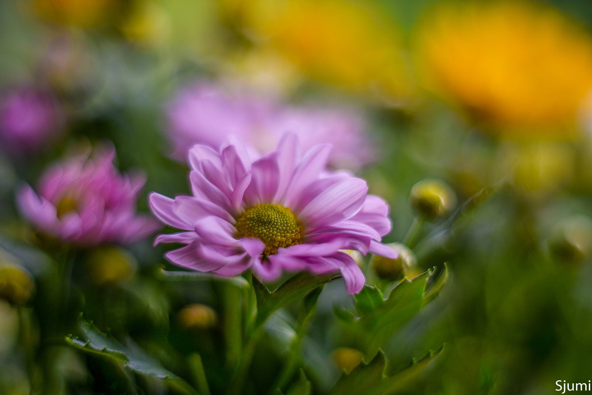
Operator: what depth is the yellow pollen disc at x=270, y=226 at
Use centimetres. A rough figure will do. Number only.
Robot: 13
Operator: How long is the flower head at x=273, y=215 from one end to the other (centimetres)? A rough figure will do. Number only.
Robot: 5
Operator: what depth is the dark green leaf at x=199, y=278 at
Use centimetres. A rough figure will do. Number only.
Robot: 14
Operator: What's the length of the vector from the flower stem at x=232, y=324 to the flower head at x=273, y=215 (centimetres)? A rough figure will do. Number only.
Robot: 4
